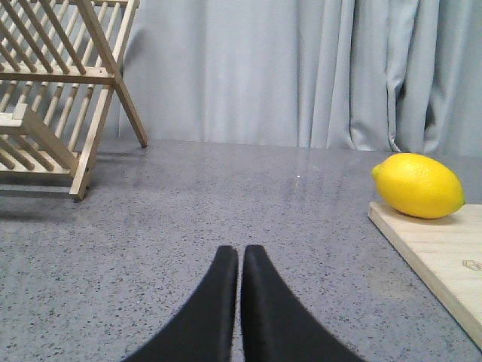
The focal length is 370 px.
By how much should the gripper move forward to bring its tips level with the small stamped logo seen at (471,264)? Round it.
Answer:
~6 in.
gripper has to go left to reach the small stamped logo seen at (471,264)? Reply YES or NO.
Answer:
NO.
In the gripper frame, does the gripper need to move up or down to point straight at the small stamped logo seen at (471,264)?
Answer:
Down.
